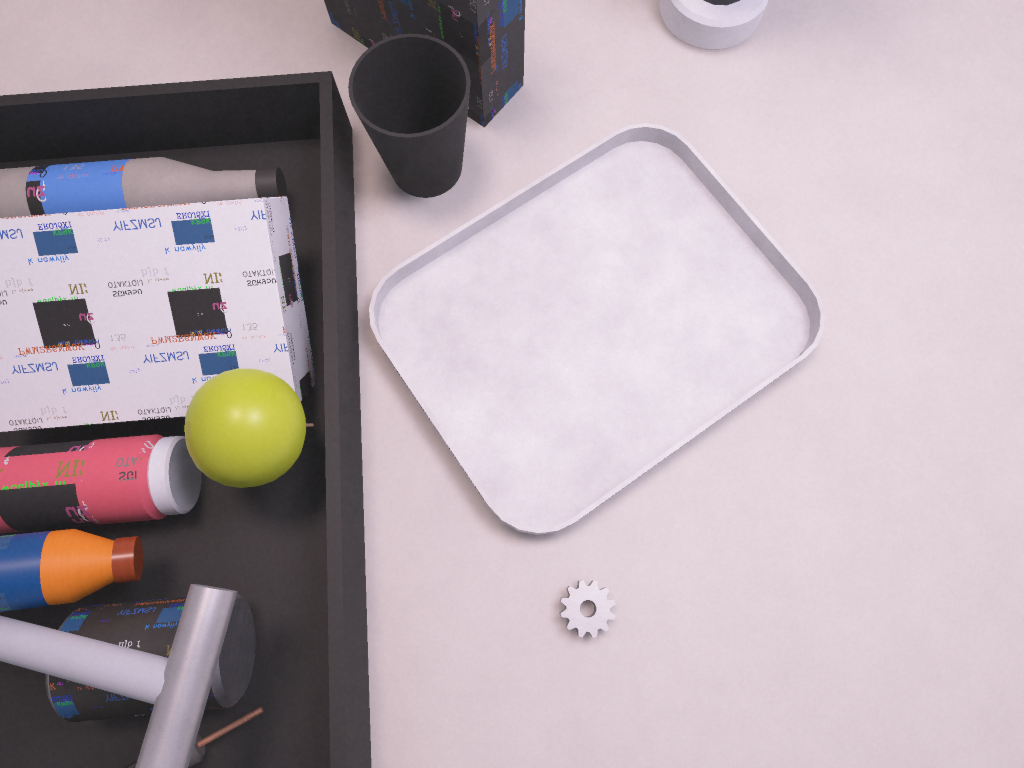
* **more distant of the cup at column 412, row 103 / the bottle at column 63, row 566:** The cup.
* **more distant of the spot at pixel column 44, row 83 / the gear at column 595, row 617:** The spot at pixel column 44, row 83.
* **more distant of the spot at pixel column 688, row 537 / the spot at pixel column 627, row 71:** The spot at pixel column 627, row 71.
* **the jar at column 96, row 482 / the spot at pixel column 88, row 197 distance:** 0.229 m.
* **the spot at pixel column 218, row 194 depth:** 0.566 m.
